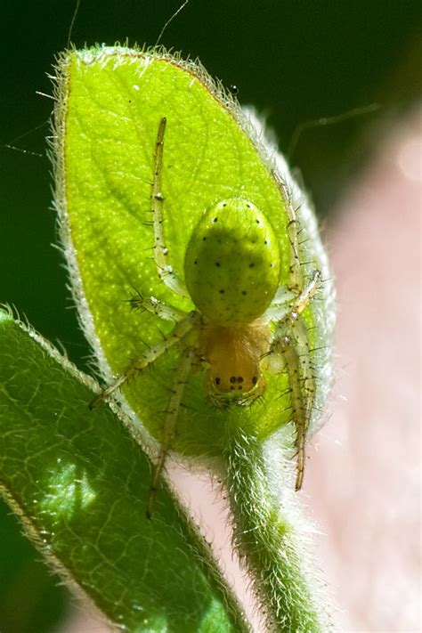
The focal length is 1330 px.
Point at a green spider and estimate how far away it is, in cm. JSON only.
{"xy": [229, 313], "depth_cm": 4.7}
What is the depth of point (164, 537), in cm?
4.1
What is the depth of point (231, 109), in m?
0.04
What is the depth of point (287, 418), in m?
0.05
